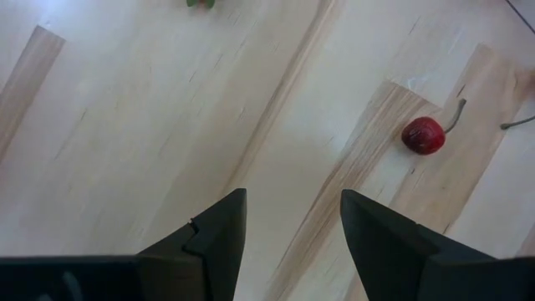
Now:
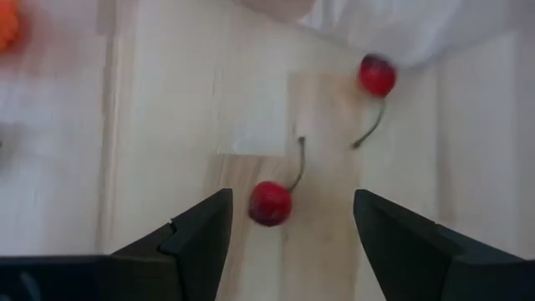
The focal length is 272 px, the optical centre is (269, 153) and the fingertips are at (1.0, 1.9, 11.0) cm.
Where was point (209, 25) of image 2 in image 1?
out of view
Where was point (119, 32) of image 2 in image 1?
out of view
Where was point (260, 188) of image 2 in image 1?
[422, 120]
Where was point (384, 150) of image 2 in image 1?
[526, 141]
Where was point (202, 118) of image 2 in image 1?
[393, 48]
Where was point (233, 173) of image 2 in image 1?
[398, 100]
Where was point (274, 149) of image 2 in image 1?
[437, 99]
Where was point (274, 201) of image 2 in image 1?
[430, 135]
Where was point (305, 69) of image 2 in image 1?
[496, 47]
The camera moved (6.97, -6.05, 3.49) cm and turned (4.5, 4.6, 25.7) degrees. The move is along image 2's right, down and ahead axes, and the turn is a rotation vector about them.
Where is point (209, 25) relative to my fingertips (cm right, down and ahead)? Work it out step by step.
In image 1: out of view, so can't triangulate
Estimated depth ≈ 15.5 cm
Right of the camera = (x − centre x) × depth / focal length = (209 − 269) × 15.5 / 272 = -3.4 cm
Down from the camera = (y − centre y) × depth / focal length = (25 − 153) × 15.5 / 272 = -7.3 cm
From the fingertips = (right, down, depth) − fingertips = (-3.4, -7.3, 15.5) − (1.0, 1.9, 11.0) = (-4.4, -9.2, 4.5) cm
Between the fingers? no
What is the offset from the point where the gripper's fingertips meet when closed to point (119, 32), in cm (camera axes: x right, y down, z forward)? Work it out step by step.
In image 1: out of view, so can't triangulate
Estimated depth ≈ 15.3 cm
Right of the camera ≈ -8.6 cm
Down from the camera ≈ -6.9 cm
From the fingertips = (right, down, depth) − fingertips = (-8.6, -6.9, 15.3) − (1.0, 1.9, 11.0) = (-9.6, -8.8, 4.3) cm
Between the fingers? no
